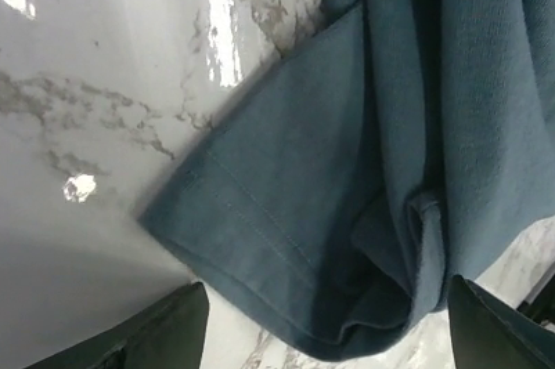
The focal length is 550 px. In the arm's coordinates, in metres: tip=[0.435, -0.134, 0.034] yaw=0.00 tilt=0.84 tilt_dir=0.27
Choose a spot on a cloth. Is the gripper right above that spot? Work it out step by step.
Cloth: pixel (487, 54)
Spot straight below the gripper: (265, 251)
Error right in the image ≈ 0.041 m
Error up in the image ≈ 0.058 m
Image right, in the arm's axes = (cos(yaw), sin(yaw)) = (cos(0.00), sin(0.00)) = (1.000, 0.000)
Image up, in the arm's axes = (-sin(yaw), cos(yaw)) = (0.000, 1.000)
Move = error right · image right + error up · image up = 0.041 · (1.000, 0.000) + 0.058 · (0.000, 1.000) = (0.041, 0.058) m
Goal = tip + move = (0.435, -0.134) + (0.041, 0.058) = (0.476, -0.076) m
Distance to move = √(0.041² + 0.058²) = 0.071 m
Lined up (within 0.02 m)? 0.071 ≥ 0.02, so no
